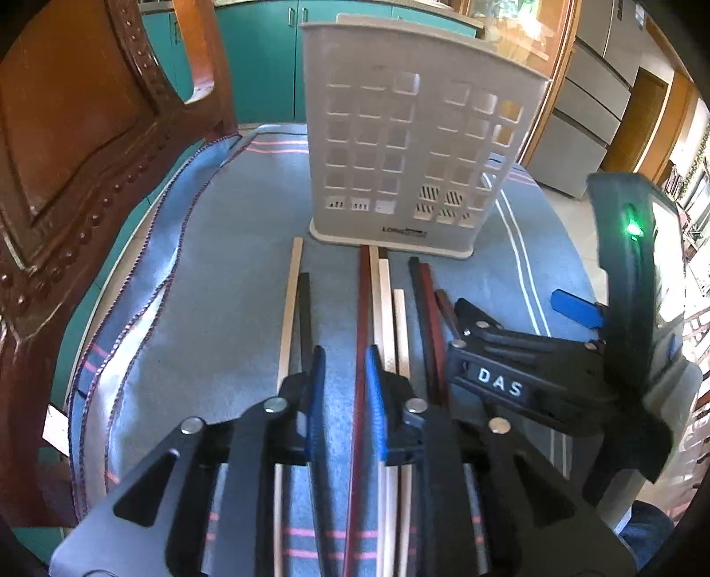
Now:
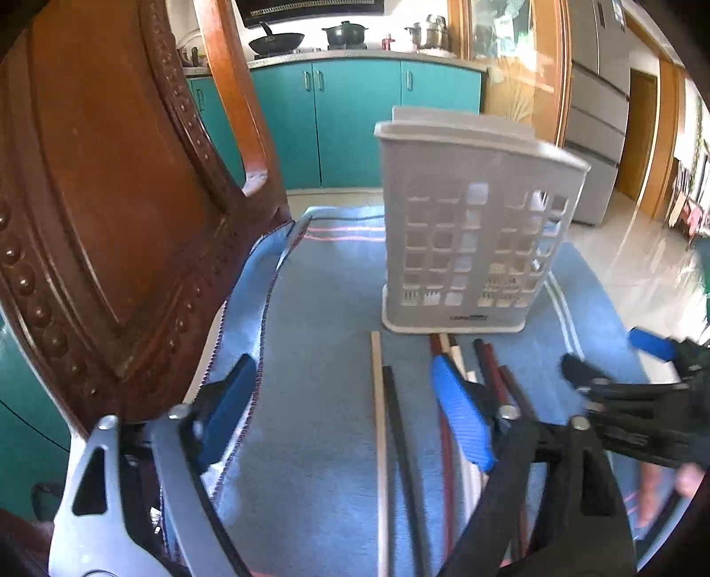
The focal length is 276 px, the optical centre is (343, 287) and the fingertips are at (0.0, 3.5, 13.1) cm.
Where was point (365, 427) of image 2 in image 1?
[272, 336]
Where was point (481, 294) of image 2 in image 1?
[417, 204]
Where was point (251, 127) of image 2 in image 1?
[201, 40]
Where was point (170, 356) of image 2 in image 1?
[79, 247]
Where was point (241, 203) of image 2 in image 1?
[177, 110]
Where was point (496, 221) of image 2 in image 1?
[431, 117]
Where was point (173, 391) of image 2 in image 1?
[78, 283]
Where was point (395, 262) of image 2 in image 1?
[316, 160]
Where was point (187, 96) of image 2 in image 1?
[134, 14]
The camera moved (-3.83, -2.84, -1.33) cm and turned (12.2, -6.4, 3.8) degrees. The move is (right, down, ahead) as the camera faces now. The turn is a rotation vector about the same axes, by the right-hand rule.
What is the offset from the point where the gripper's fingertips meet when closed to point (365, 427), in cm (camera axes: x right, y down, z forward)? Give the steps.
In image 1: (272, 336)
Lens distortion: too large to triangulate
Depth ~ 16.9 cm
Right of the camera ~ 1.5 cm
Down from the camera ~ 9.5 cm
Offset = (right, down, depth) - fingertips = (1.5, 9.5, 16.9) - (0.0, 3.5, 13.1) = (1.5, 6.0, 3.8) cm
Would the fingertips close on that exact spot? no
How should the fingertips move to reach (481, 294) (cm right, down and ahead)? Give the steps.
In image 1: (417, 204)
Lens distortion: too large to triangulate
Depth ~ 19.6 cm
Right of the camera ~ 10.8 cm
Down from the camera ~ 0.6 cm
Offset = (right, down, depth) - fingertips = (10.8, 0.6, 19.6) - (0.0, 3.5, 13.1) = (10.8, -2.9, 6.5) cm
Would the fingertips close on that exact spot? no
